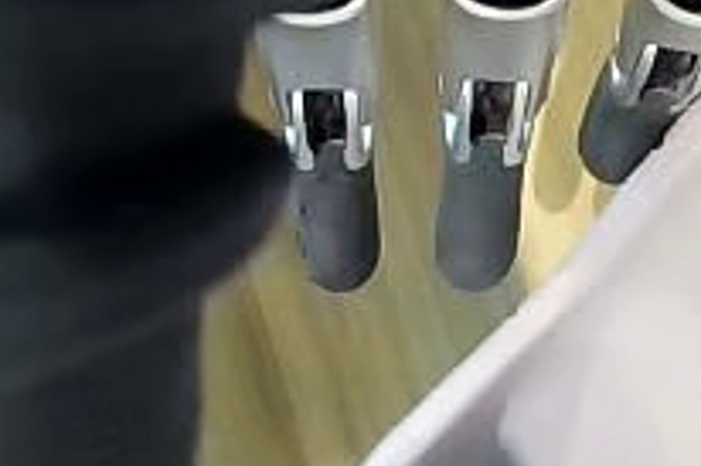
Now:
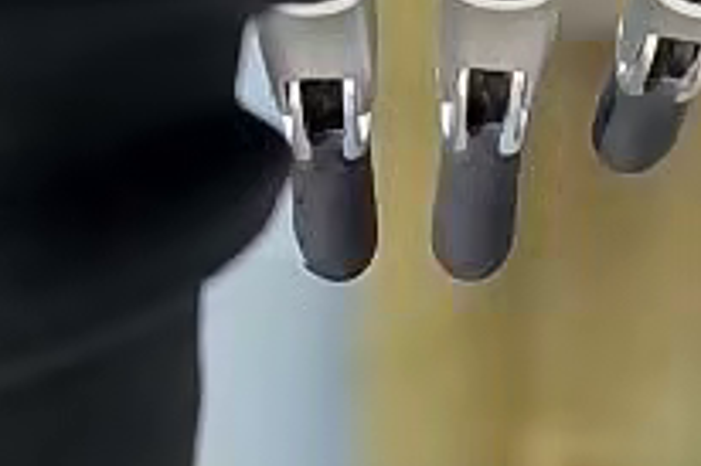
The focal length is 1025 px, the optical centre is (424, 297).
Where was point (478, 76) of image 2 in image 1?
on the gripper
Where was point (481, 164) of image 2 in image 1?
on the gripper
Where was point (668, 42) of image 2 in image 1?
on the gripper
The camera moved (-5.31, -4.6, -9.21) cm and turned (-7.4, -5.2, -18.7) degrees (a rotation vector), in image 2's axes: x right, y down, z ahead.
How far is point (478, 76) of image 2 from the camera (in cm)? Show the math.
Match in image 1: it moves with the camera, so can't triangulate
Depth ≈ 14.1 cm
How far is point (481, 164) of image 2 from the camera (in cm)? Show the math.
Match in image 1: it moves with the camera, so can't triangulate
Depth ≈ 15.9 cm
